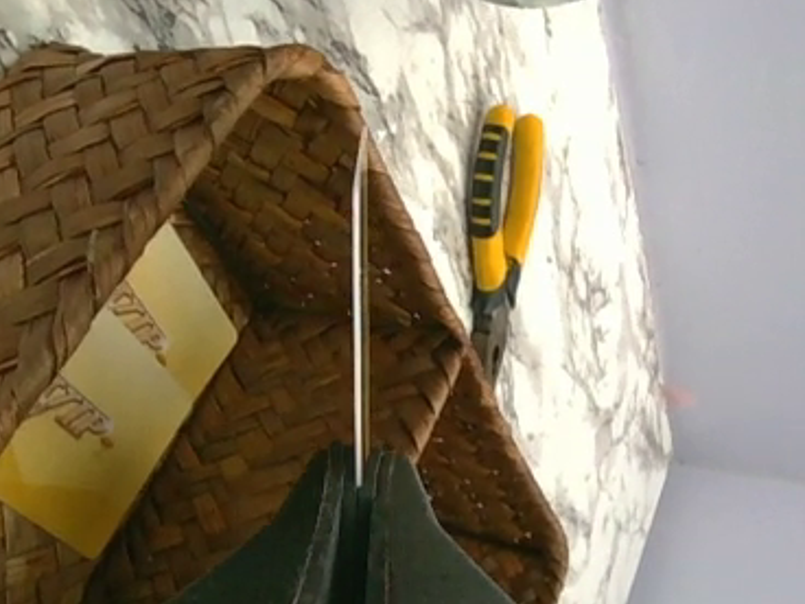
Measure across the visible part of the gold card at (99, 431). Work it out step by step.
Actual span ≈ 8.1 cm
Edges: (38, 523), (203, 276)
Apparent span = √((203 - 38)² + (523 - 276)²) = 297 px
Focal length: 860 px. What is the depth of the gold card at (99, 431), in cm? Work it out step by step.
Depth = focal length × actual span / apparent span = 860 × 8.1 / 297 = 23.5 cm
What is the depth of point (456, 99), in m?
0.376
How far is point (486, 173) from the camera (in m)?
0.389
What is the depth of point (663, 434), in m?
0.813
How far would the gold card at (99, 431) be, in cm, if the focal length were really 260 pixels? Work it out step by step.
Depth = focal length × actual span / apparent span = 260 × 8.1 / 297 = 7.1 cm
